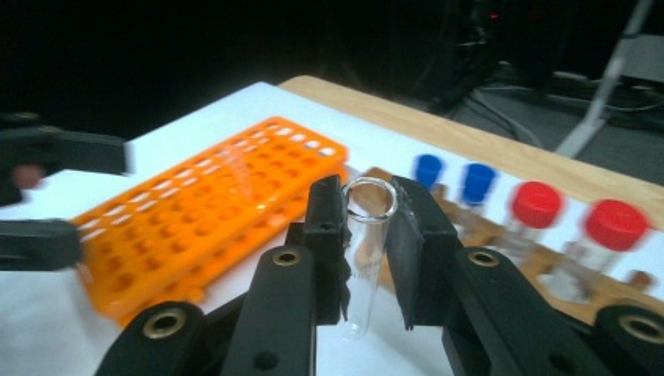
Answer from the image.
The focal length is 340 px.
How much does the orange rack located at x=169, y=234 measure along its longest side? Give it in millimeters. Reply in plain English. The longest side of the orange rack located at x=169, y=234 is approximately 236 mm.
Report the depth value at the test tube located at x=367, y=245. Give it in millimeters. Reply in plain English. The test tube located at x=367, y=245 has a depth from the camera of 87 mm.
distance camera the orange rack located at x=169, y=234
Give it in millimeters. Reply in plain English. The z-distance from the camera to the orange rack located at x=169, y=234 is 282 mm.
